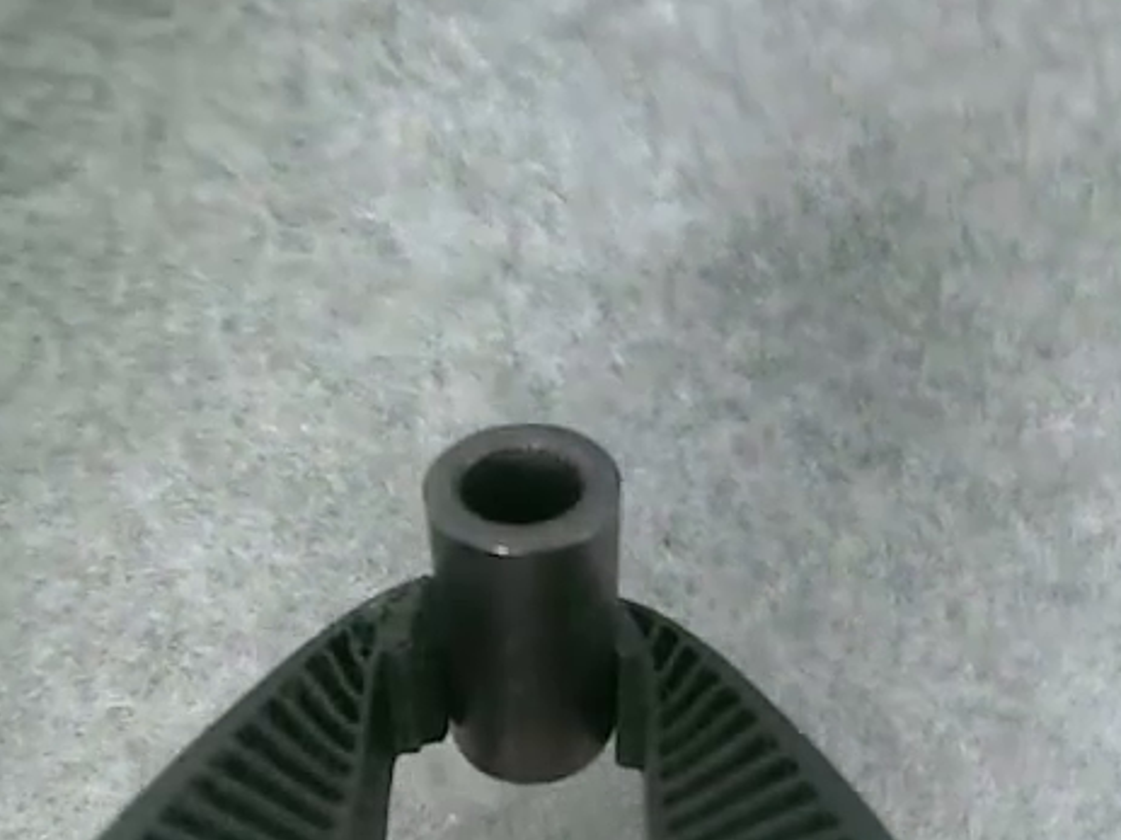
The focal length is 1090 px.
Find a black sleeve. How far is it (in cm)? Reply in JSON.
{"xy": [521, 591], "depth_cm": 11.3}
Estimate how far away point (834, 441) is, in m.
0.287
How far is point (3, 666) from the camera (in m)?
0.269
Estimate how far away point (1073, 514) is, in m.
0.290
